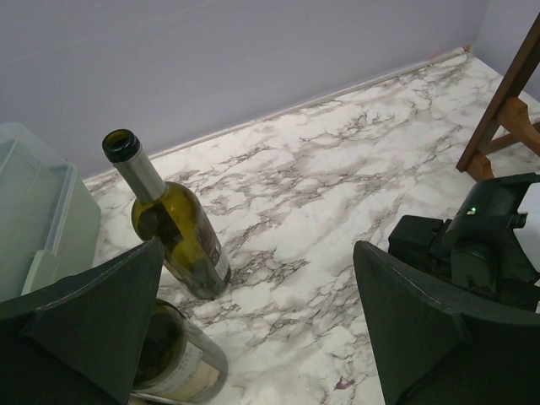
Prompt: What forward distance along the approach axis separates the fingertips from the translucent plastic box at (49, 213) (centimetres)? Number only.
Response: 19.9

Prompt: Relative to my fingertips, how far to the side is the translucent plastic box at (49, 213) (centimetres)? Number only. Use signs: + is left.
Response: +29.7

